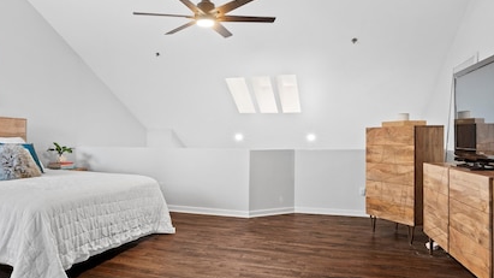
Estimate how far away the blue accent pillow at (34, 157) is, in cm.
433.8
